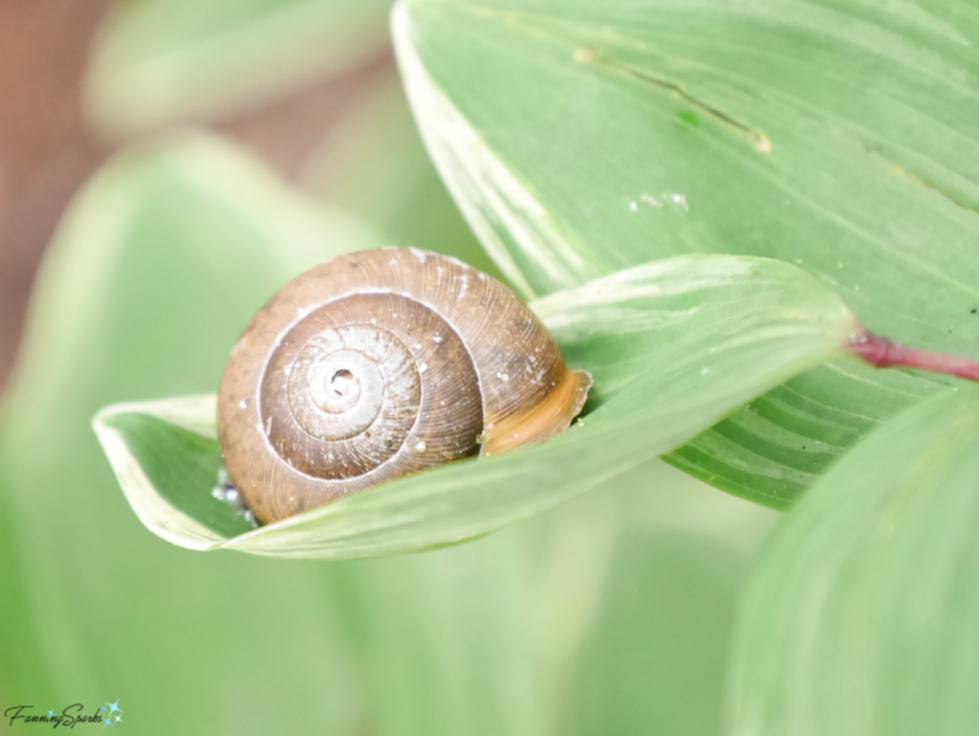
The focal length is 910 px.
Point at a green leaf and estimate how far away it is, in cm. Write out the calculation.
Position in the image: (628, 420)
Edges: (153, 526), (846, 309)
Span in the image = sqrt((846 - 153)^2 + (526 - 309)^2) = 726 px
Actual span ≈ 4.5 cm
Depth = focal length * actual span / span in the image = 910 * 4.5 / 726 = 5.6 cm
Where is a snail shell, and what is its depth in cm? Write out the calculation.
Position in the image: (384, 377)
Edges: (217, 421), (553, 339)
Span in the image = sqrt((553 - 217)^2 + (421 - 339)^2) = 346 px
Actual span ≈ 2.7 cm
Depth = focal length * actual span / span in the image = 910 * 2.7 / 346 = 7.1 cm
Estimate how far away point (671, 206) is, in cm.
7.2
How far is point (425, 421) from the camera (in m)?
0.072
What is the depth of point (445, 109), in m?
0.078
